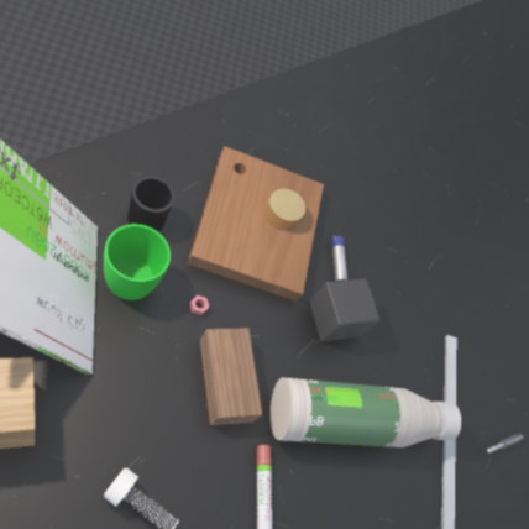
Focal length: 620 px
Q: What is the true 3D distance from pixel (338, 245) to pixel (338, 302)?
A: Around 79 mm.
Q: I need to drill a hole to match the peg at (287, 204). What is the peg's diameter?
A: Around 32 mm.
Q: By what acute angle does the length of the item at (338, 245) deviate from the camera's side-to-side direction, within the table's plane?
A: Around 88°.
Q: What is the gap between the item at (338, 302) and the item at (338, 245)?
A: Around 11 mm.
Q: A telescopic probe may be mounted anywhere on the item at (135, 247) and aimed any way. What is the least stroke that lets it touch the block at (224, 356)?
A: Around 51 mm.
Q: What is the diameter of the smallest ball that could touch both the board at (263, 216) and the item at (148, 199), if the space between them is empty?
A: Around 27 mm.
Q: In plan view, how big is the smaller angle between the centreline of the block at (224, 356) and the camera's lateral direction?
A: Around 81°.
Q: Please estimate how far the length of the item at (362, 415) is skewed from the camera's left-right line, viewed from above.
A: Around 1°.
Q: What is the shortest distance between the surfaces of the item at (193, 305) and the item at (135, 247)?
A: Around 30 mm.
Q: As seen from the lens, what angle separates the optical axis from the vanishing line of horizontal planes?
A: Around 56°.
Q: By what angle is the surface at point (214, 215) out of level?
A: Around 0°.
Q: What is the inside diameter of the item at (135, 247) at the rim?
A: Around 44 mm.
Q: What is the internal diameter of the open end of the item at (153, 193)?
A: Around 29 mm.
